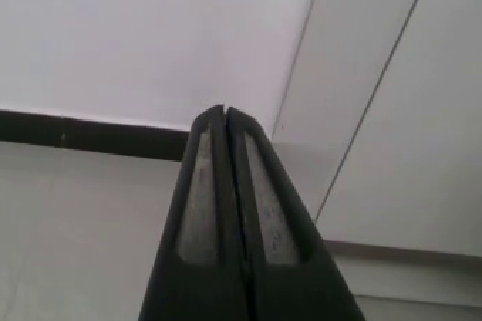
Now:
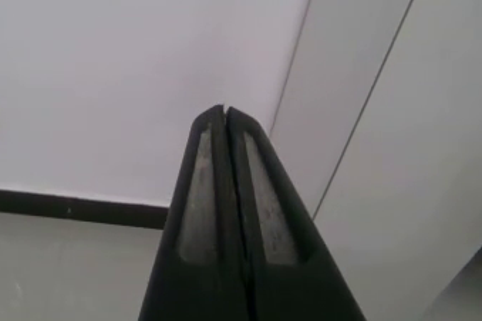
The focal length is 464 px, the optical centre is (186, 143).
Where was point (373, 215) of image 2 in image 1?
[457, 68]
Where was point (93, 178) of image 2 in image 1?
[91, 91]
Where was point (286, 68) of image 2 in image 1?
out of view
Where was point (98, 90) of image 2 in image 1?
out of view
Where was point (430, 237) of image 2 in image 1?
out of view
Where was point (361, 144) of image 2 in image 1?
out of view
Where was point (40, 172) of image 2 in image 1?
[29, 84]
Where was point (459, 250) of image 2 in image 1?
out of view
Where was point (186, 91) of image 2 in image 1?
out of view
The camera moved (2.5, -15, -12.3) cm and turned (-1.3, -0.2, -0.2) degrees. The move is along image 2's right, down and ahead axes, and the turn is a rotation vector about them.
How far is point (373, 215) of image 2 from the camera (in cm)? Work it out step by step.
Same point in image 1: (457, 68)
Lens distortion: small
Corrected for the turn = (457, 68) rotated by (1.3, 0.2, 0.2) degrees = (461, 58)
Parallax in y = 58 - 215 = -157 px
Pixels from centre = 58 - 143 = -85 px
Depth = (focal length * move down - pixels from centre * move ahead) / parallax = (464 * (-15) - (-85) * (-12.3)) / (-157) = (-6960 - 1045.5) / (-157) = -8005.5 / (-157) = 51.0 cm
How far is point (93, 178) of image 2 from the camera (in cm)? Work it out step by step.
Same point in image 1: (91, 91)
Lens distortion: small
Corrected for the turn = (91, 91) rotated by (1.3, 0.2, 0.2) degrees = (93, 80)
Parallax in y = 80 - 178 = -98 px
Pixels from centre = 80 - 143 = -63 px
Depth = (focal length * move down - pixels from centre * move ahead) / parallax = (464 * (-15) - (-63) * (-12.3)) / (-98) = (-6960 - 774.9) / (-98) = -7734.9 / (-98) = 78.9 cm
